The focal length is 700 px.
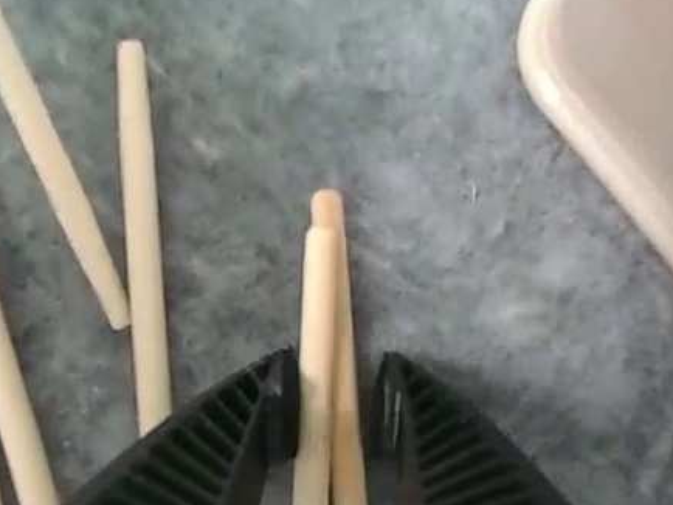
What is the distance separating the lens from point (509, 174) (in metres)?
0.127

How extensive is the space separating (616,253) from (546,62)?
0.118ft

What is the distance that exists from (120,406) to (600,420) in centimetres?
8.5

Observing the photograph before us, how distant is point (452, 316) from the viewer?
124mm

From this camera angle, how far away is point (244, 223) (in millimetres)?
128

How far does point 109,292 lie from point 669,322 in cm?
9.9

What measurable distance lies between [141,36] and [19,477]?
0.270ft

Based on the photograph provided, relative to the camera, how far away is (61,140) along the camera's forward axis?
132 millimetres

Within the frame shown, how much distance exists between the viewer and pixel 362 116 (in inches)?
5.10

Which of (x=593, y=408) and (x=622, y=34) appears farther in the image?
(x=593, y=408)

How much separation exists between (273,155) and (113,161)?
1.17 inches

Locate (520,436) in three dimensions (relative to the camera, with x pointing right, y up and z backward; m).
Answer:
(0.032, -0.032, -0.122)

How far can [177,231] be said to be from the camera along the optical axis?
0.422 feet

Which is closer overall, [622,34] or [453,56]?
[622,34]

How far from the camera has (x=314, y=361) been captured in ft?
0.393

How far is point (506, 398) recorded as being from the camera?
122mm

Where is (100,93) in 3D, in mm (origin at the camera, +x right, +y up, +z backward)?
(-44, 30, -133)

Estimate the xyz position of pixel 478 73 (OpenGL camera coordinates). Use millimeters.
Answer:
(26, 33, -129)

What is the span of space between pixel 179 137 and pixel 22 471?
0.212 ft

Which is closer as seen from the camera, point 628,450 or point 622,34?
point 622,34

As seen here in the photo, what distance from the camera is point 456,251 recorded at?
4.94 inches
